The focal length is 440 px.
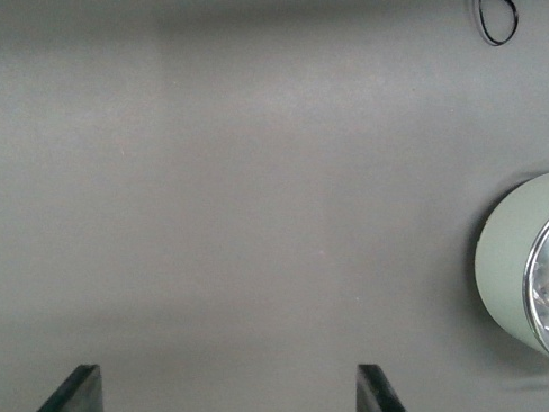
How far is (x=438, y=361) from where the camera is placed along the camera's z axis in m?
0.644

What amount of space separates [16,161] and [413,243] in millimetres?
569

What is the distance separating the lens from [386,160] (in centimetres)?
61.4

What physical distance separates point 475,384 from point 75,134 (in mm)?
682

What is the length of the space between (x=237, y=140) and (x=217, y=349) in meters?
0.303

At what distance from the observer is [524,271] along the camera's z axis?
1.658 ft

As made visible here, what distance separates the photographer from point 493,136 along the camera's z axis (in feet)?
2.028

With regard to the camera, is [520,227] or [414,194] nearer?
[520,227]

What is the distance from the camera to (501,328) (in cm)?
64.5

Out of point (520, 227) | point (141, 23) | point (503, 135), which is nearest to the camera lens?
point (520, 227)

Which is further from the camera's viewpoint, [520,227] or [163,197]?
[163,197]

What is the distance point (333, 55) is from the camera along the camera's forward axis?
0.597m

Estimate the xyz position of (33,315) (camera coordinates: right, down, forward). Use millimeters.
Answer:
(-353, 160, 606)

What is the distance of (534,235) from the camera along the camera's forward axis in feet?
1.674

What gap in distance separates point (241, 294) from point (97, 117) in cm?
31.7

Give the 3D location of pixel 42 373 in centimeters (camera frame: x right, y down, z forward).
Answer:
(-34.6, 24.9, 61.4)

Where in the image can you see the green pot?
[539, 281]

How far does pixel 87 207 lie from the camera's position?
23.52 inches
